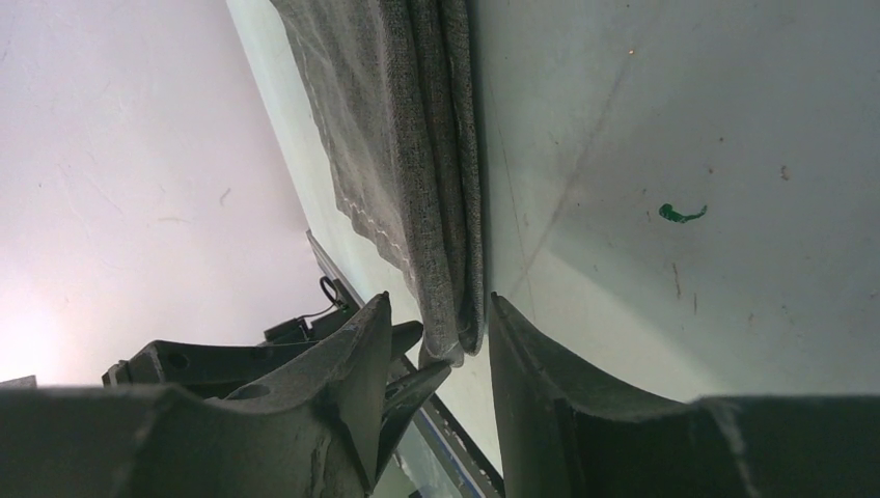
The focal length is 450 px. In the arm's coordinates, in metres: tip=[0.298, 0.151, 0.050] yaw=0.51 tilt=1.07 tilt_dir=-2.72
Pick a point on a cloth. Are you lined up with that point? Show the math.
Cloth: pixel (408, 189)
Where the gripper would land if it went straight down: (538, 255)
Gap right in the picture ≈ -0.047 m
Gap up in the picture ≈ 0.008 m
Picture right, in the arm's axes = (cos(yaw), sin(yaw)) = (cos(0.51), sin(0.51)) = (0.873, 0.488)
Picture up, in the arm's axes = (-sin(yaw), cos(yaw)) = (-0.488, 0.873)
Move = gap right × picture right + gap up × picture up = -0.047 × (0.873, 0.488) + 0.008 × (-0.488, 0.873) = (-0.045, -0.016) m
New position = tip + move = (0.298, 0.151) + (-0.045, -0.016) = (0.253, 0.135) m
Distance to move = √((-0.045)² + (-0.016)²) = 0.048 m
Lined up (within 0.02 m)? 0.048 ≥ 0.02, so no
